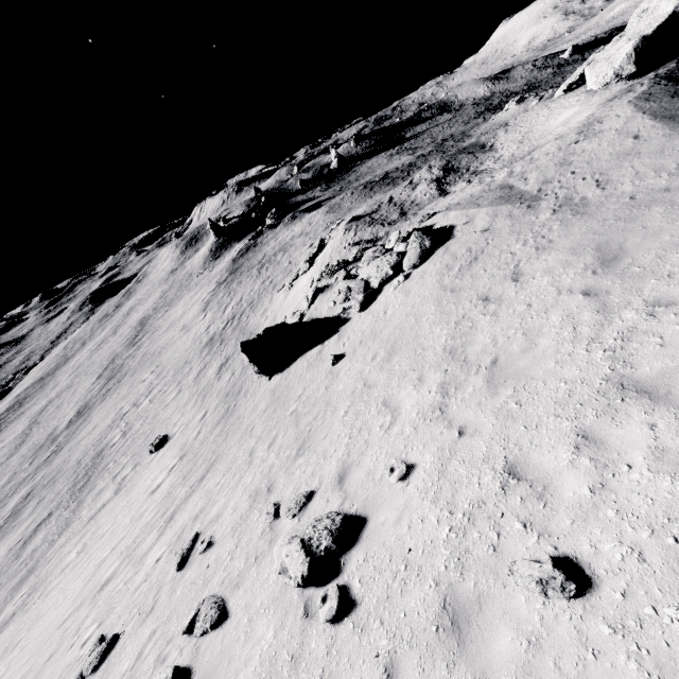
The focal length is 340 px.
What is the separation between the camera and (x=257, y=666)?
5.61 meters

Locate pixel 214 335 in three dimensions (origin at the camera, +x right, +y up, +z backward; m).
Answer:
(-11.83, 0.35, -32.22)

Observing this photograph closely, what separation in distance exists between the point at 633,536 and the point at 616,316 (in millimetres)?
4385

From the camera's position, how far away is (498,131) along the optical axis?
83.1ft

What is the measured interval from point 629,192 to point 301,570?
1239cm

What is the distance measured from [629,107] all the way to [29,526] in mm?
41751

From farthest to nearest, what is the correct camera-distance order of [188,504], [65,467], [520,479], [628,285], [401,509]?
[65,467] → [188,504] → [628,285] → [401,509] → [520,479]

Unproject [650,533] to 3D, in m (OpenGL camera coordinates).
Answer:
(3.35, -2.08, -3.65)

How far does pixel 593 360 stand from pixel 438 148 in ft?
171

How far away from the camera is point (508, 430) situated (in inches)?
237

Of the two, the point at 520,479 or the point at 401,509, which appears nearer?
the point at 520,479

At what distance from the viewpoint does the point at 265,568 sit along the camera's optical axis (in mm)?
7348

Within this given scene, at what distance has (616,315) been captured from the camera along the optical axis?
6566 millimetres

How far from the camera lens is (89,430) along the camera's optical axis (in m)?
33.9

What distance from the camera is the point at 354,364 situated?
12.1 metres

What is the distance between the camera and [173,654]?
7.13 meters

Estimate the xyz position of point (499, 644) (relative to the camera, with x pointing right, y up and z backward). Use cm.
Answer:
(176, -337, -375)

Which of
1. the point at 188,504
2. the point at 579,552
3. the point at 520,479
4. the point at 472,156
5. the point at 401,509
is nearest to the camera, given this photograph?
the point at 579,552

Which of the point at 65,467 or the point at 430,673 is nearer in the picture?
the point at 430,673

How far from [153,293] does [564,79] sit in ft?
316

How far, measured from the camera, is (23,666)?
11516 millimetres

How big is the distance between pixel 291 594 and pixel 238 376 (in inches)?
637

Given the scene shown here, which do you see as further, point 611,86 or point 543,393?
point 611,86
